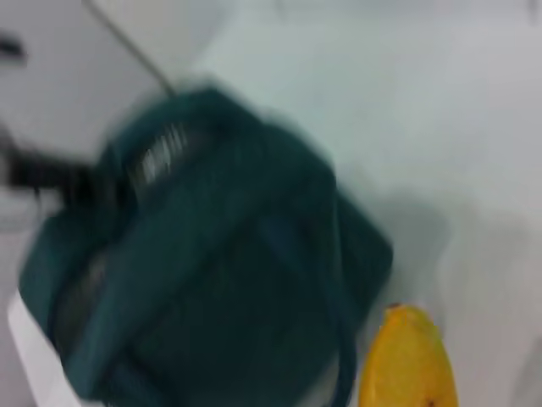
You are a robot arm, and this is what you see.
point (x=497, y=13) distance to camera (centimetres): 49.2
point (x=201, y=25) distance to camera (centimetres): 110.1
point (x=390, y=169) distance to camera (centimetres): 47.6
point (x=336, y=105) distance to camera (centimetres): 57.3
